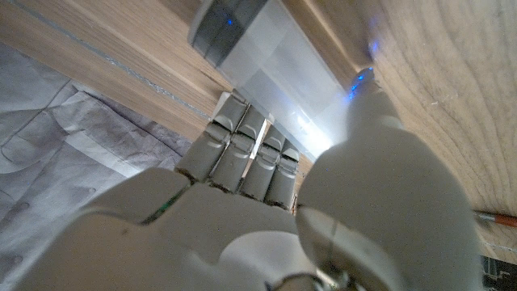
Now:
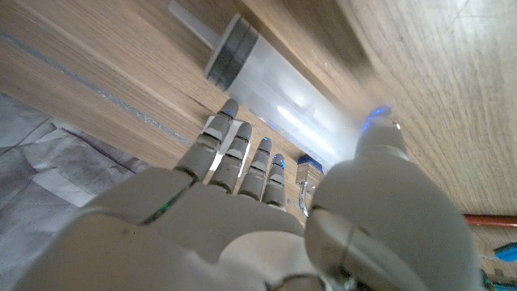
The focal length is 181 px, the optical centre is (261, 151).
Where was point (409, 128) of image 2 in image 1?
[468, 128]
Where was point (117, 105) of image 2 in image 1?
[128, 73]
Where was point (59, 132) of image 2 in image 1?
[81, 94]
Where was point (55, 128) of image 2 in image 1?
[76, 90]
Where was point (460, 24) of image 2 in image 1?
out of view
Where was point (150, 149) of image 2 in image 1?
[167, 116]
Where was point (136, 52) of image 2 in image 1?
[136, 19]
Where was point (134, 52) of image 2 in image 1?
[134, 17]
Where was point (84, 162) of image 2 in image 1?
[107, 125]
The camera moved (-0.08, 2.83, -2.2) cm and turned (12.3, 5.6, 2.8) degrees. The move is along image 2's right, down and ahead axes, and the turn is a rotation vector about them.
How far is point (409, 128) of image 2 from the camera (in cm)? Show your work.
In image 1: (468, 128)
Lens distortion: small
Without the rotation = (468, 128) rotated by (-12.3, -5.6, -2.8) degrees = (429, 159)
Disparity in y = 159 - 128 = 31 px
Pixels from centre = 159 - 151 = 8 px
Depth = (focal length * move down - pixels from centre * move ahead) / disparity = (181 * 2.83 - 8 * (-2.2)) / 31 = (512.23 - (-17.6)) / 31 = 529.83 / 31 = 17.1 cm
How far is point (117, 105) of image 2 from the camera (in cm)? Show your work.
In image 1: (128, 73)
Lens distortion: small, but non-square pixels can throw off triangulation
Depth by eye ≈ 29.1 cm
